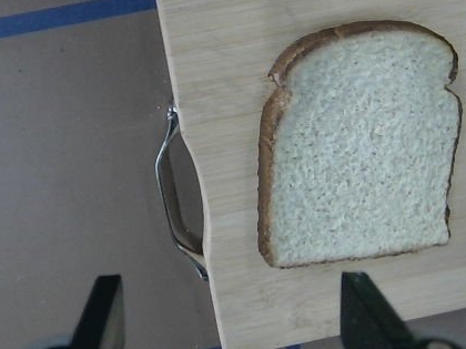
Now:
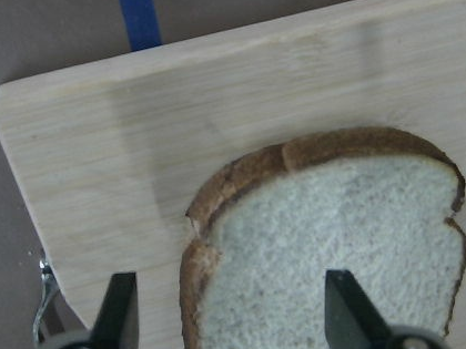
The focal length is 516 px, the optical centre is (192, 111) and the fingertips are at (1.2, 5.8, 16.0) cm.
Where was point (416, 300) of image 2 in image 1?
[426, 154]
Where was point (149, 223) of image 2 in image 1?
[244, 79]
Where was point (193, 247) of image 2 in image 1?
[272, 98]
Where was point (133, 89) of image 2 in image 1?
out of view
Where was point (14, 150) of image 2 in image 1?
[167, 16]
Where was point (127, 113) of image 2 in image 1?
out of view
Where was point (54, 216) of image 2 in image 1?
[185, 67]
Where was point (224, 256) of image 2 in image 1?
[293, 98]
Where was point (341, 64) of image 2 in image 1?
out of view
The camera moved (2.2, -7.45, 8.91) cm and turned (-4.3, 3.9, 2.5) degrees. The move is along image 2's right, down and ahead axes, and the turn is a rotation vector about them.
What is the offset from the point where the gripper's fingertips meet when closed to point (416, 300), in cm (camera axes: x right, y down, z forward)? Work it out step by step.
Same point in image 1: (426, 154)
Lens distortion: small
With the camera's turn undone = (426, 154) rotated by (4.3, -3.9, -2.5) degrees = (385, 105)
Shift in y = 105 - 300 = -195 px
Pixels from centre = 105 - 111 = -6 px
Depth = (focal length · move down - pixels from centre · move ahead) / shift = (516 · (-7.45) - (-6) · 8.91) / (-195) = (-3844.2 - (-53.46)) / (-195) = -3790.74 / (-195) = 19.4 cm
Right of the camera = (x - centre x) · depth / focal length = (416 - 192) · 19.4 / 516 = 8.4 cm
Down from the camera = (y - centre y) · depth / focal length = (300 - 111) · 19.4 / 516 = 7.1 cm
Offset = (right, down, depth) - fingertips = (8.4, 7.1, 19.4) - (1.2, 5.8, 16.0) = (7.2, 1.3, 3.4) cm
If I closed now, would that point be between the fingertips? no
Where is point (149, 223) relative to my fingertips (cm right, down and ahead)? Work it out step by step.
Same point in image 1: (244, 79)
Lens distortion: small
With the camera's turn undone = (244, 79) rotated by (4.3, -3.9, -2.5) degrees = (207, 39)
Shift in y = 39 - 223 = -184 px
Pixels from centre = 39 - 111 = -72 px
Depth = (focal length · move down - pixels from centre · move ahead) / shift = (516 · (-7.45) - (-72) · 8.91) / (-184) = (-3844.2 - (-641.52)) / (-184) = -3202.68 / (-184) = 17.4 cm
Right of the camera = (x - centre x) · depth / focal length = (149 - 192) · 17.4 / 516 = -1.4 cm
Down from the camera = (y - centre y) · depth / focal length = (223 - 111) · 17.4 / 516 = 3.8 cm
Offset = (right, down, depth) - fingertips = (-1.4, 3.8, 17.4) - (1.2, 5.8, 16.0) = (-2.6, -2.0, 1.4) cm
If I closed now, would that point be between the fingertips? no
